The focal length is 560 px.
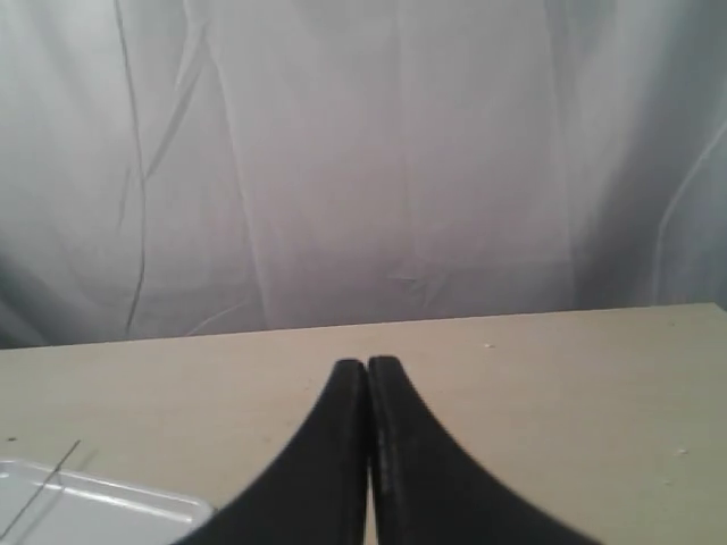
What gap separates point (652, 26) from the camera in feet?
2.21

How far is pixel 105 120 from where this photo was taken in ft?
2.69

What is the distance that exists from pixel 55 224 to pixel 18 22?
0.994ft

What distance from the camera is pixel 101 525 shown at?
0.44 meters

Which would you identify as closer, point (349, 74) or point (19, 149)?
point (349, 74)

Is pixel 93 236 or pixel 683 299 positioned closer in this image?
pixel 683 299

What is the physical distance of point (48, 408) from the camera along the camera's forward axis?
0.63 m

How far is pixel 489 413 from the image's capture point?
517mm

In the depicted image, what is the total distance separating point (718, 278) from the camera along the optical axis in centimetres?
77.6

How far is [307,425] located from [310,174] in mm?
726

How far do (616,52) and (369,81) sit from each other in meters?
0.31

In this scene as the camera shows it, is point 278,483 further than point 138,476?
No

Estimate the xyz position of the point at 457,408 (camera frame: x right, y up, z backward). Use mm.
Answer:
(90, -152, -533)

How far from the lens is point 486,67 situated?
718mm

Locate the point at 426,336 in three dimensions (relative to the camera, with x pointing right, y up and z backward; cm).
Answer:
(7.8, -10.7, -67.8)

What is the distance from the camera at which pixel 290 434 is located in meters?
0.53

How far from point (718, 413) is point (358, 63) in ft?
1.82
